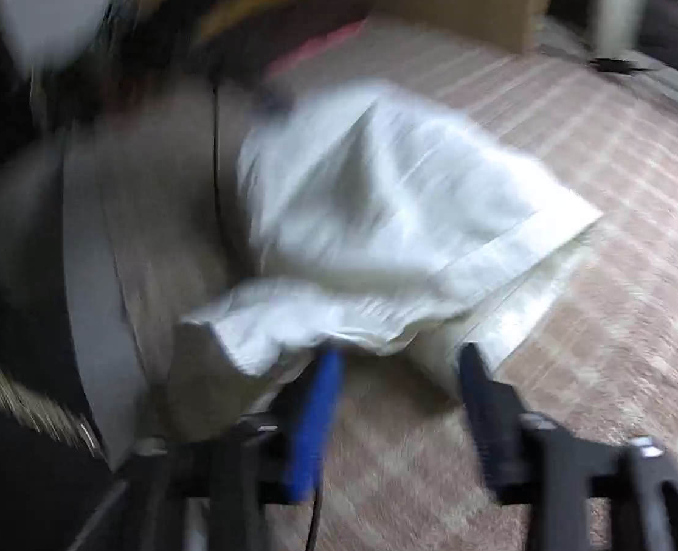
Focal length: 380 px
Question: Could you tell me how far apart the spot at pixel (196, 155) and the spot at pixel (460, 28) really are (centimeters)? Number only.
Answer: 41.9

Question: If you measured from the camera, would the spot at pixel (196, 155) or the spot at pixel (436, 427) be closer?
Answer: spot at pixel (436, 427)

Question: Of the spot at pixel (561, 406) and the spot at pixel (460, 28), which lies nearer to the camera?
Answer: spot at pixel (561, 406)

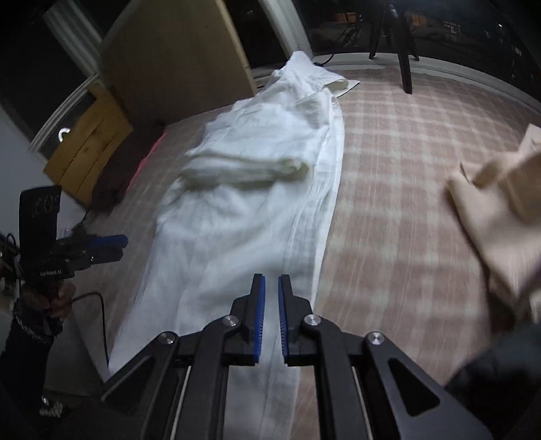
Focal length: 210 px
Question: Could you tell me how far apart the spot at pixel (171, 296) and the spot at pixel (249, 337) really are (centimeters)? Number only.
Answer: 15.2

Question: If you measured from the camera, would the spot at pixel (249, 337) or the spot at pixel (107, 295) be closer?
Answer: spot at pixel (249, 337)

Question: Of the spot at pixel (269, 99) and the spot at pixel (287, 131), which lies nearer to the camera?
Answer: spot at pixel (287, 131)

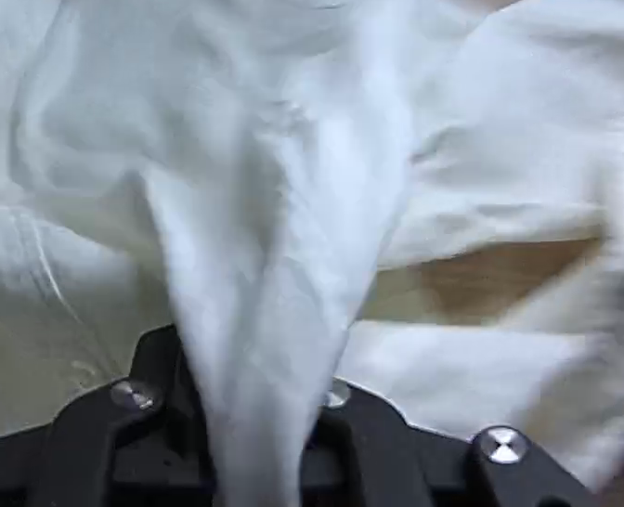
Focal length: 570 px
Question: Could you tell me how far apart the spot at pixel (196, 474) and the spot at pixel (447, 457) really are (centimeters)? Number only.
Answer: 3.5

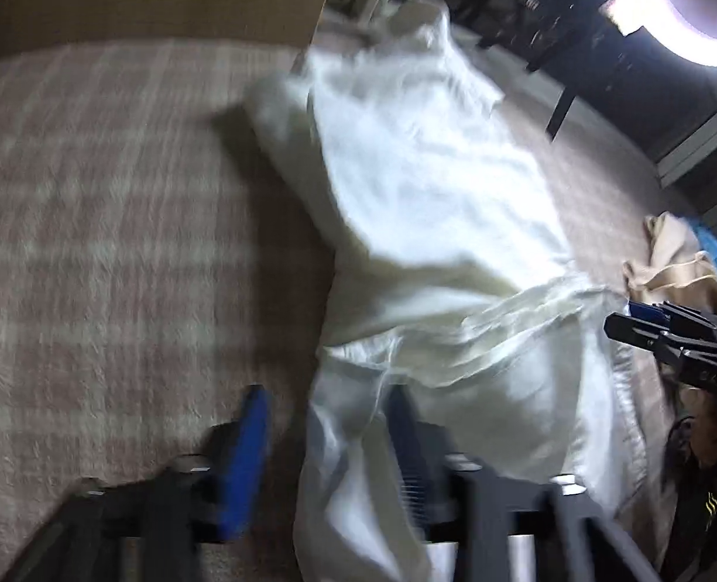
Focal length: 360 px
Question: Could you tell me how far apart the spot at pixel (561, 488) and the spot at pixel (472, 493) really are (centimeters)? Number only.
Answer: 2.4

